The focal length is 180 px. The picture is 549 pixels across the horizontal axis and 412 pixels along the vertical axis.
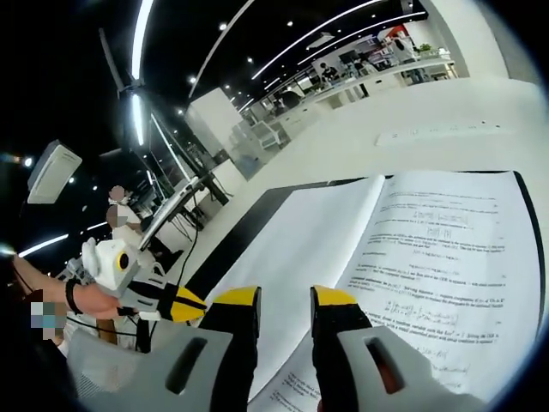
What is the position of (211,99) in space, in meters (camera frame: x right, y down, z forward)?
(-1.788, -2.822, 3.781)

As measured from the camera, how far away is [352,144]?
358 mm

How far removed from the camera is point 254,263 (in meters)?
0.239

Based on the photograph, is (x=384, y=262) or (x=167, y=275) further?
(x=167, y=275)

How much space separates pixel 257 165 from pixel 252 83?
2.596m

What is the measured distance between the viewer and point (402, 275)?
10.5cm

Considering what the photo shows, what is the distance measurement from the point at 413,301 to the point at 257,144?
3.567 meters

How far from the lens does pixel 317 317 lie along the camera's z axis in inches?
2.94

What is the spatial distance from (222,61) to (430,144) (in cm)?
463.4

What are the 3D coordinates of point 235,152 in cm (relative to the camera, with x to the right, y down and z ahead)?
(-106.4, -134.4, 398.3)

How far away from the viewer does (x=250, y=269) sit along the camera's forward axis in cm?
23.2

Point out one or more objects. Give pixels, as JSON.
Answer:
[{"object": "printed page", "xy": [446, 258]}]

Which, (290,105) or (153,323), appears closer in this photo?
(153,323)

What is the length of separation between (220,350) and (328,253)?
141mm

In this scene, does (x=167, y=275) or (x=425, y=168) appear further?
(x=167, y=275)

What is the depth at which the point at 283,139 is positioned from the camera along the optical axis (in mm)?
2995

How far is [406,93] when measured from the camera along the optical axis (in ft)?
1.459

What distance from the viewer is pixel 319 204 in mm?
255
